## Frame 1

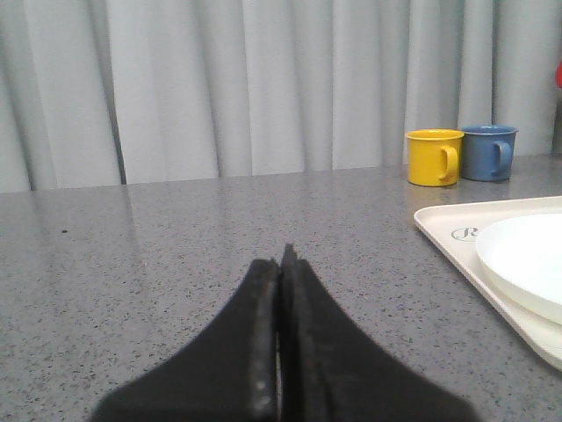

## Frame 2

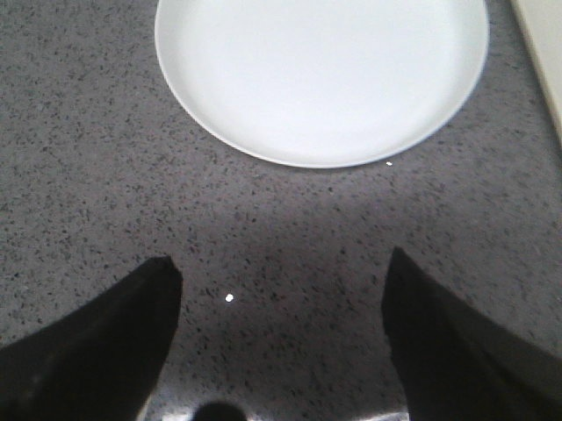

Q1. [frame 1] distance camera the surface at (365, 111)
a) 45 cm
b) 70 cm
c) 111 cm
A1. b

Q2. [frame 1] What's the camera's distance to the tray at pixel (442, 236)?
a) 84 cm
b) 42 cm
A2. b

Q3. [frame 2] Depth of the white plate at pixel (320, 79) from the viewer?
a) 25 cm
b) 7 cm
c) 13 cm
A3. a

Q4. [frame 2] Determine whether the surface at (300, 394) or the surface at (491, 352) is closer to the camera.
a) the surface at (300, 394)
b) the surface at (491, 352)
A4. b

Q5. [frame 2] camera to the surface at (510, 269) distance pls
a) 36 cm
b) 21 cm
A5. b

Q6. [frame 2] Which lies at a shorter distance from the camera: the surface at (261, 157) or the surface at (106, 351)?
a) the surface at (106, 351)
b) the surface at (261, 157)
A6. a

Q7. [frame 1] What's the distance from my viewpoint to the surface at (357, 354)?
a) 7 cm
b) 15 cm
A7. a

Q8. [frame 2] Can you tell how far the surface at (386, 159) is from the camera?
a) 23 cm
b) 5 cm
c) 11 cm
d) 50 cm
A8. a

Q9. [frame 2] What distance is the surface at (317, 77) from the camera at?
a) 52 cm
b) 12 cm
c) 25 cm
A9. c

